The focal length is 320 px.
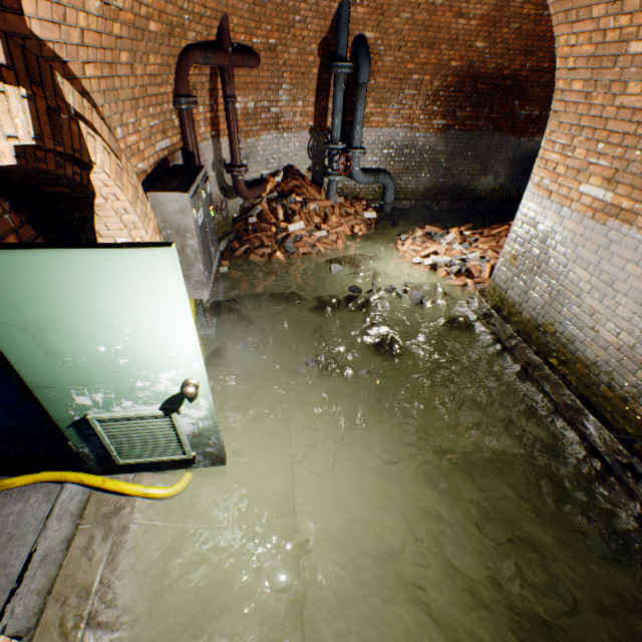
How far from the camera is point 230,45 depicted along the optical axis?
4547 millimetres

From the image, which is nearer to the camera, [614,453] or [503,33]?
[614,453]

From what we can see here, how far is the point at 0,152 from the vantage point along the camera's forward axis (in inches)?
53.4

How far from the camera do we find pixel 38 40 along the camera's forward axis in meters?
1.75

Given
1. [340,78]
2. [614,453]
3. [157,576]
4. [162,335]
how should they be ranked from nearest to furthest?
[162,335]
[157,576]
[614,453]
[340,78]

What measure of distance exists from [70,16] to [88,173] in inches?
37.8

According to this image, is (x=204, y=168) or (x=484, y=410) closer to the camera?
(x=484, y=410)

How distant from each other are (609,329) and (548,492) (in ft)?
5.51

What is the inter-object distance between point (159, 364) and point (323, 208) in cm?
599

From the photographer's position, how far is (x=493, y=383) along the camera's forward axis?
407cm

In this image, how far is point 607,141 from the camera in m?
2.99

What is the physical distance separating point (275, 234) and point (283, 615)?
18.5ft

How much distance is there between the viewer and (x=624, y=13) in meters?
2.54

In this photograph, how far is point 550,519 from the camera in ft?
9.59

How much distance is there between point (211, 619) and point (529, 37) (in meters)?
10.2

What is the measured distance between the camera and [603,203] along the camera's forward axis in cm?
309

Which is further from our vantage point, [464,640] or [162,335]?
[464,640]

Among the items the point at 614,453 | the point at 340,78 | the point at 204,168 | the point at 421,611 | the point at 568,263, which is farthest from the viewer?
the point at 340,78

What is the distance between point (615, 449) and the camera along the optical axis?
302cm

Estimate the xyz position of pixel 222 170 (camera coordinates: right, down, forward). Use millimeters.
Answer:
(-1762, -2691, 5723)

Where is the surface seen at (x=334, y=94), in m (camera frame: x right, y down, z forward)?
(0.26, -4.33, 6.15)

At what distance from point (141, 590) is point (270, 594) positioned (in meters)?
0.91

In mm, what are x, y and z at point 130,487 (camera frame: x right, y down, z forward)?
(-1557, 1360, 2629)
